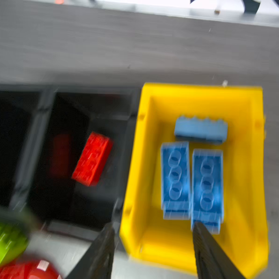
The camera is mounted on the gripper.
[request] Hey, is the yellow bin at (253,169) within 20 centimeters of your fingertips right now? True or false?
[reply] true
